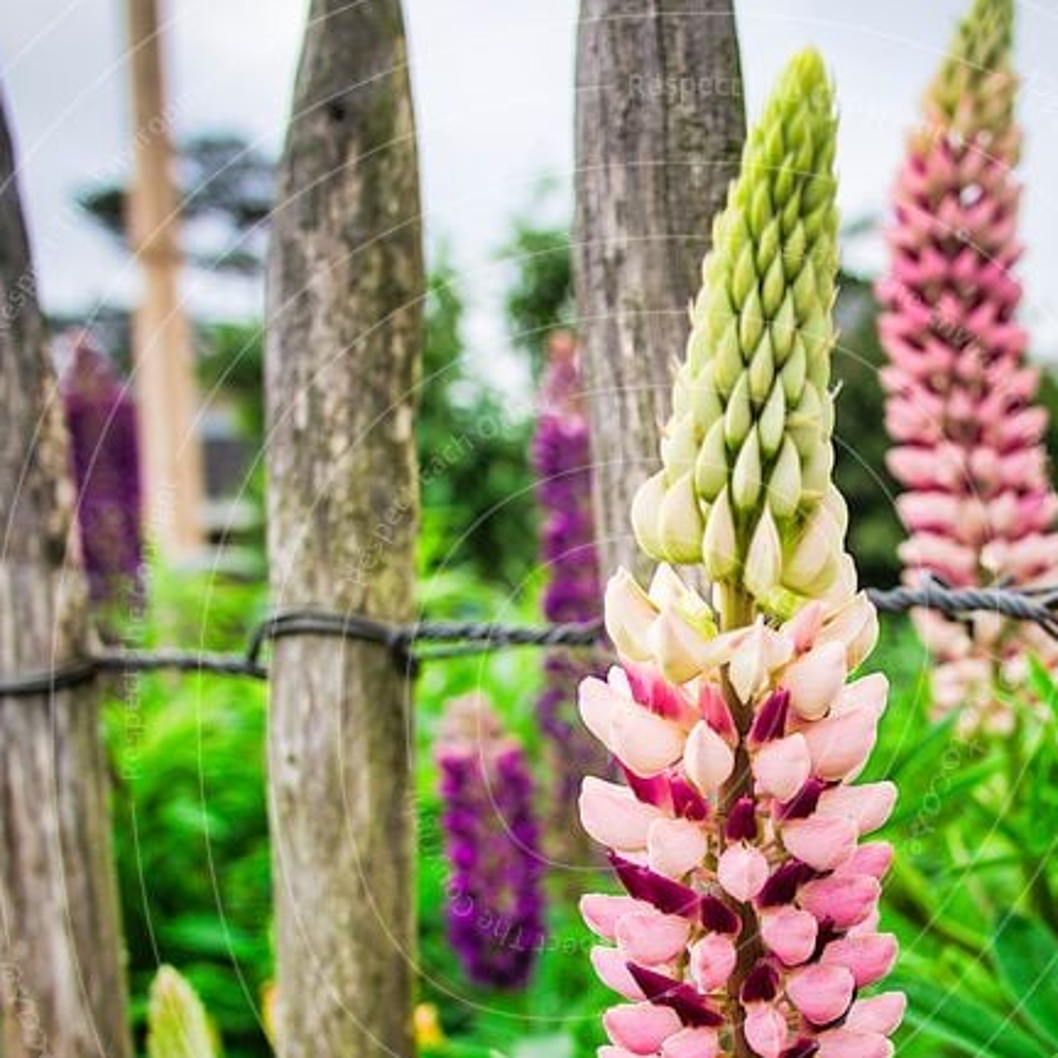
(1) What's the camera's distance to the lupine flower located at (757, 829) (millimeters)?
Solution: About 542 millimeters
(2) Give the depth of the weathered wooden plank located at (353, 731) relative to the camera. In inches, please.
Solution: About 30.5 inches
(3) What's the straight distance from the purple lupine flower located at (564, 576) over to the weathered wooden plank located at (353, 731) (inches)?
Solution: About 6.8 inches
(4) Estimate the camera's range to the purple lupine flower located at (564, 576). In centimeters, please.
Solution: About 91.7 centimeters
